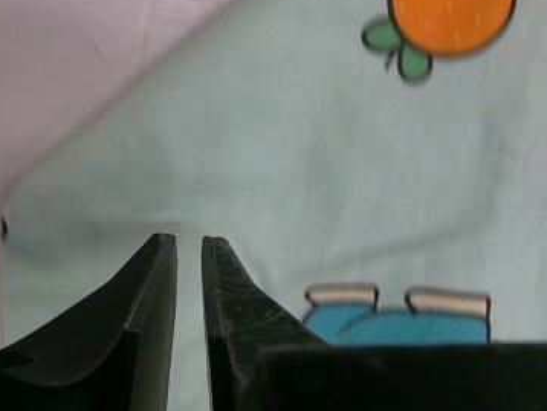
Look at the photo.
the point at (228,255) camera distance - 0.126 meters
3D dist the point at (382,119) to the point at (300,217) - 0.035 meters
distance camera to the point at (265,54) - 0.155 meters
viewer distance to the point at (258,133) - 0.159 meters
